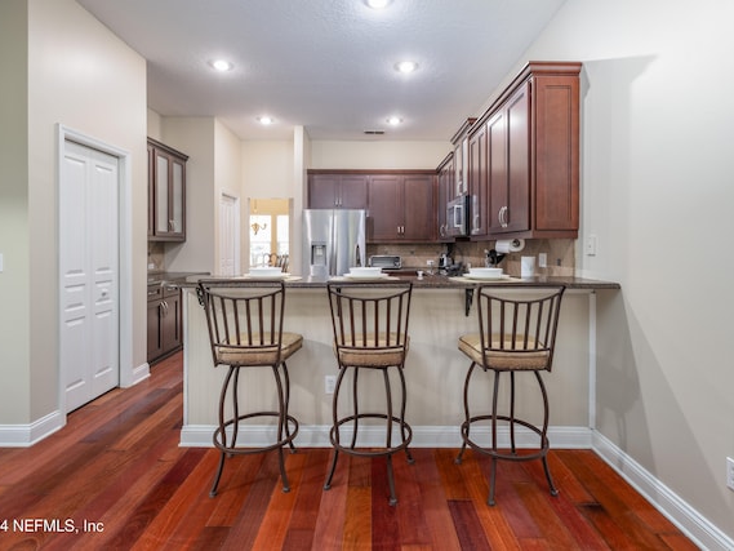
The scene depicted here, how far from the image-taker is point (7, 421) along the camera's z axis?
2602 mm

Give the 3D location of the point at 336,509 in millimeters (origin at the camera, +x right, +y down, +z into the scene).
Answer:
(-143, 1079, 1944)

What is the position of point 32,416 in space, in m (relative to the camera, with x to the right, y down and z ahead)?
(-2.06, 0.87, 2.63)

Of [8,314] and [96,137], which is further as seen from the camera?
[96,137]

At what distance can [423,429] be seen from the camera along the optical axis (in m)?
2.55

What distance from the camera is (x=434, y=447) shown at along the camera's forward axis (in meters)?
2.54

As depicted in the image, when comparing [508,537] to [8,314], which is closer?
[508,537]

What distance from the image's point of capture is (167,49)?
3.51m

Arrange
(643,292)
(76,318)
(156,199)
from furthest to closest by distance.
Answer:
1. (156,199)
2. (76,318)
3. (643,292)

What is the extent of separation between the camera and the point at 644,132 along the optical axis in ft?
6.59

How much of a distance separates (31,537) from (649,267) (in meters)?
2.98

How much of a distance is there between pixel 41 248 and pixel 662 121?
354 cm

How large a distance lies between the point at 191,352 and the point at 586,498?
229 centimetres

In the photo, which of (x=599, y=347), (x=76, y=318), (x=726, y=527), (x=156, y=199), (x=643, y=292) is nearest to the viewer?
(x=726, y=527)

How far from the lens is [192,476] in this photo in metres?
2.24

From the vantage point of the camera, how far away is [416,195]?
5911 mm

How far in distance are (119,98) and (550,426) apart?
4034 mm

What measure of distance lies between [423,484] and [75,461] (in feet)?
6.40

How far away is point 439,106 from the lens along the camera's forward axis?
475 cm

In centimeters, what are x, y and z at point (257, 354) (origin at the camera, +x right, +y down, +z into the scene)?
(-54, 39, 210)

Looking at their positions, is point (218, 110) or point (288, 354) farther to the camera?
point (218, 110)

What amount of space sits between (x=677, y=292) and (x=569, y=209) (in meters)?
0.88

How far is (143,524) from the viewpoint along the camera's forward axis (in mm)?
1842
